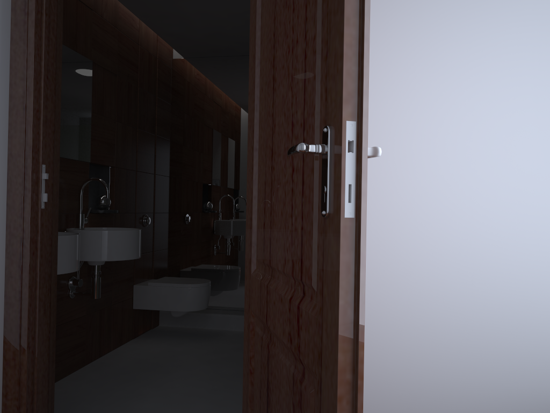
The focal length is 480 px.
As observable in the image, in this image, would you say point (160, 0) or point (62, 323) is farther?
point (160, 0)

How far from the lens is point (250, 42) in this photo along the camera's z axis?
131 centimetres

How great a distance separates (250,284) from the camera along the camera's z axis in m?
1.25

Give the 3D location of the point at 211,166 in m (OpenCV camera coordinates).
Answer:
(-0.55, -0.34, 4.14)

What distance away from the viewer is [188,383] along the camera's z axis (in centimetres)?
271

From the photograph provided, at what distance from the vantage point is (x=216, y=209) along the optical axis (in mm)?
4125

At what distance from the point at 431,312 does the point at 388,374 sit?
0.21m

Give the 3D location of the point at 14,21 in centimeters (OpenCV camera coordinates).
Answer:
(-80, -57, 146)

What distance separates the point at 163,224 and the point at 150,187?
40 centimetres

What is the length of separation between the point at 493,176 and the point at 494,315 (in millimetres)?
368

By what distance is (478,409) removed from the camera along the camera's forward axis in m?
1.26

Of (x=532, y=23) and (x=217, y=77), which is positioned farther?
(x=217, y=77)

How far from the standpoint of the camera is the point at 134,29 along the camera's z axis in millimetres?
3534

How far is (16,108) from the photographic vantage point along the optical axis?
1.46 metres

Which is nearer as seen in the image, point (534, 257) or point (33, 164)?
point (534, 257)

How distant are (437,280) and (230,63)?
129 inches

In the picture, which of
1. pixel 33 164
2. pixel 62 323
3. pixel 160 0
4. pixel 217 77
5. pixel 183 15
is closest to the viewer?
pixel 33 164

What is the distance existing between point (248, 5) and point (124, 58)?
0.98 m

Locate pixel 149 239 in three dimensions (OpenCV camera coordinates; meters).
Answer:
(-1.01, 0.27, 3.84)

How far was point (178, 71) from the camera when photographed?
420 cm

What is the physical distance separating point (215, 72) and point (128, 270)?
1838 mm

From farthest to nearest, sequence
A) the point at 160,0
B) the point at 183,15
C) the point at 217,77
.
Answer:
1. the point at 217,77
2. the point at 183,15
3. the point at 160,0

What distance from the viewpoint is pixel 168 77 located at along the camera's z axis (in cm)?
415
